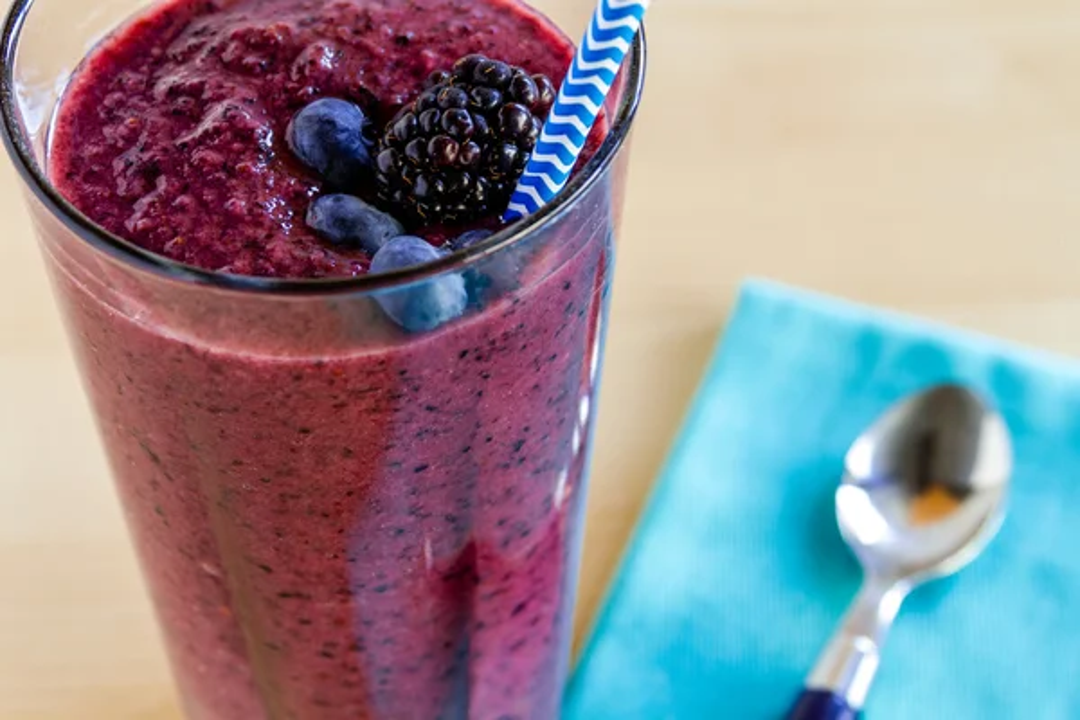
Q1. Is the width of the spoon bowl located at column 926, row 485 above 0.9 inches?
A1. yes

Q2. Is the width of the blackberry above 1.7 inches?
A2. no

Q3. Which one is less deep in the scene, the spoon bowl located at column 926, row 485 or the blackberry?
A3. the blackberry

Q4. What is the distance between the spoon bowl located at column 926, row 485 and the blackberry located at column 461, row 141, measured point to point?
A4. 7.0 inches

Q5. How long is the blueberry located at column 351, row 222 physically?
A5. 0.5 inches

Q6. How big is the blackberry along its longest side?
A6. 1.1 inches

